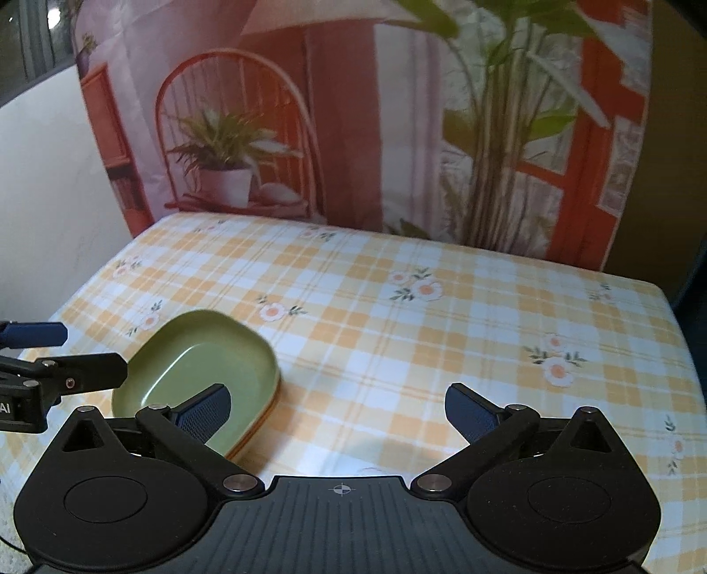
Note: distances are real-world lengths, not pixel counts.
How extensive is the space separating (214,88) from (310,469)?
2.055 feet

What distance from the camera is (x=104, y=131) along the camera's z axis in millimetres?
653

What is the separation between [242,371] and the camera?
0.303 m

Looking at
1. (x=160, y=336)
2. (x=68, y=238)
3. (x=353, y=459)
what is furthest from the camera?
(x=68, y=238)

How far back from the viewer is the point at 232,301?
394 millimetres

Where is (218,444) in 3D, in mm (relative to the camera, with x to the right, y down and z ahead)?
(-100, 114, 247)

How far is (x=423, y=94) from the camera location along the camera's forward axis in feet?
1.251

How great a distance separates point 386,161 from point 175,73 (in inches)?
18.56

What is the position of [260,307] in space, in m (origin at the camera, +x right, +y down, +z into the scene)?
(-0.092, -0.001, 0.383)

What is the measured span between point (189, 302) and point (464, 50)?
0.498 metres

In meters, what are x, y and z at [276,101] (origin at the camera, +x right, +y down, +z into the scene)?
(-0.104, -0.348, 0.470)

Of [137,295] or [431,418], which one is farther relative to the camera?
[137,295]

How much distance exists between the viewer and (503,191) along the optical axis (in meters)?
0.428

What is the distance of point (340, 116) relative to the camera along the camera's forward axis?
45.4cm

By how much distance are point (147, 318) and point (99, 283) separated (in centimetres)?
18.6

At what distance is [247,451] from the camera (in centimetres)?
25.4

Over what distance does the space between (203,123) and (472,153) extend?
50.5cm

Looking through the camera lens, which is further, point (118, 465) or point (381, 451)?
point (381, 451)

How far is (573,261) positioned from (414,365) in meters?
0.355

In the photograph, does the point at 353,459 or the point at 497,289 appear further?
the point at 497,289

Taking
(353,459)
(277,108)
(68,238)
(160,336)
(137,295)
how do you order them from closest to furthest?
(353,459)
(160,336)
(137,295)
(277,108)
(68,238)

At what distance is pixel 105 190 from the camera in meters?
0.902

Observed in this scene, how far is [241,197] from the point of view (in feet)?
2.120
